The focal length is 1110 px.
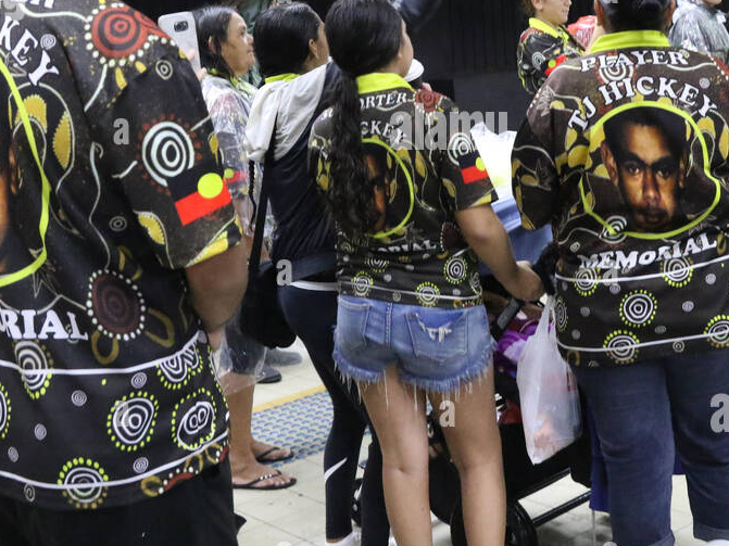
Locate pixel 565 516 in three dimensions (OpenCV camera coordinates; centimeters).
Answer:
(61, 74, 342)

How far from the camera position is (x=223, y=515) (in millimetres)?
1608

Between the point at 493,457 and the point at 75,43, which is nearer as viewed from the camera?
the point at 75,43

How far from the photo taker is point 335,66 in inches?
107

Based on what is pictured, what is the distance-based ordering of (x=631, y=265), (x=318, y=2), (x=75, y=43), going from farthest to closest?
(x=318, y=2), (x=631, y=265), (x=75, y=43)

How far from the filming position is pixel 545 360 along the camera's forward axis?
2.68m

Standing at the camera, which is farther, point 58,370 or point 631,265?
point 631,265

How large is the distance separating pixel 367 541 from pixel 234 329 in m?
0.97

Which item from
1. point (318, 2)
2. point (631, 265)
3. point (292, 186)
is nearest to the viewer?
point (631, 265)

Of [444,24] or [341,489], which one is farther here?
[444,24]

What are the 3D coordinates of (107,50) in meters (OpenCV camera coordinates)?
(-0.32, -0.28, 1.39)

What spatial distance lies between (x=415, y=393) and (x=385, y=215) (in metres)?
0.44

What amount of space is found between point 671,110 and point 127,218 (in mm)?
1216

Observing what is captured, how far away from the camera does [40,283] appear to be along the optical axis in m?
1.46

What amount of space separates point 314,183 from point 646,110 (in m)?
0.96

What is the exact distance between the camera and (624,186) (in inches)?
87.8

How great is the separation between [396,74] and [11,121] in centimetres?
124

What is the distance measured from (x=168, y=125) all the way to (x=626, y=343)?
4.03 ft

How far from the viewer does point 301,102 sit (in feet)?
9.48

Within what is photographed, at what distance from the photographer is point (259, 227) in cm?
292

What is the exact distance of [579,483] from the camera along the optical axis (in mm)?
3048

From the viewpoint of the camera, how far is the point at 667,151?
220 centimetres

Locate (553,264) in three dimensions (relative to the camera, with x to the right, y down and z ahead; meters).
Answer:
(0.45, -0.02, 2.61)
